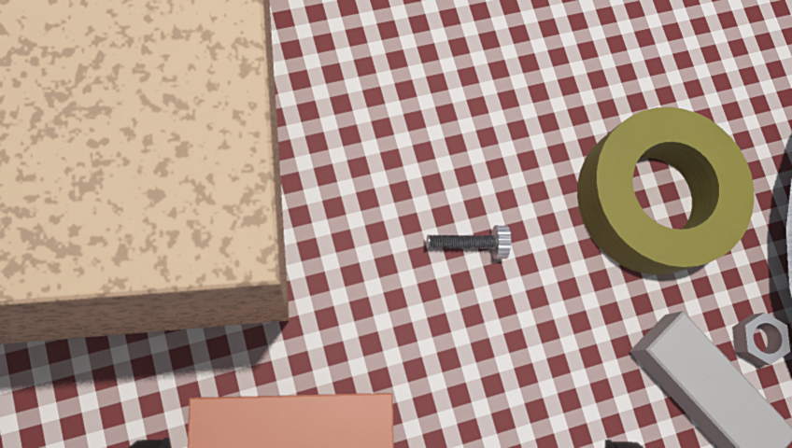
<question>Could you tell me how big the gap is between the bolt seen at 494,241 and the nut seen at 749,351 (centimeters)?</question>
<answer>~8.8 centimeters</answer>
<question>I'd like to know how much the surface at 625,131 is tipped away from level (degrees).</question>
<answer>~0 deg</answer>
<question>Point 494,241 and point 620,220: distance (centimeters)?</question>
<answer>~4.4 centimeters</answer>
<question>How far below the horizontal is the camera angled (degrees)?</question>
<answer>~76 deg</answer>
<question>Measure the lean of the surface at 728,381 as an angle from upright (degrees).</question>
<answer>~90 deg</answer>
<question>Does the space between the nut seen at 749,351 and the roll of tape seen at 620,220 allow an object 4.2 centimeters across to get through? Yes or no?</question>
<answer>No</answer>
